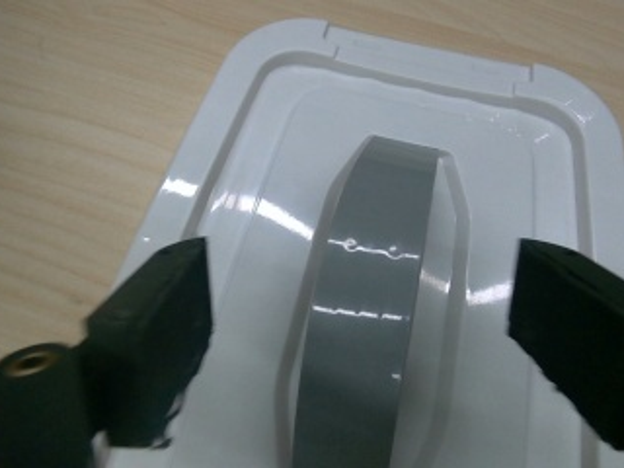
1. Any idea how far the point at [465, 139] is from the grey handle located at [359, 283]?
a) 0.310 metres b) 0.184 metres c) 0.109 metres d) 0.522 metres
c) 0.109 metres
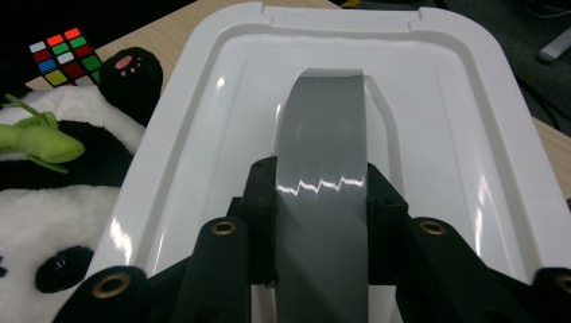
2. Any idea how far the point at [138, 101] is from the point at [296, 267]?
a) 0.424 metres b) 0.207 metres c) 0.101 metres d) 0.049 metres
b) 0.207 metres
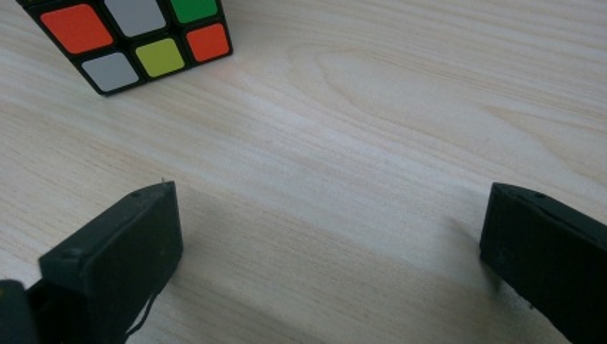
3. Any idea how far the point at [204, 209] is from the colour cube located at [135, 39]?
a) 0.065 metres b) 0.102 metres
a) 0.065 metres
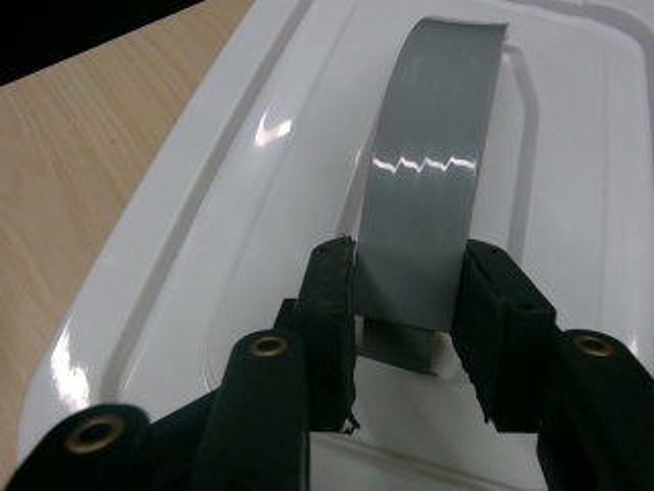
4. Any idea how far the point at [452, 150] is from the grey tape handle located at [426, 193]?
0.011 metres
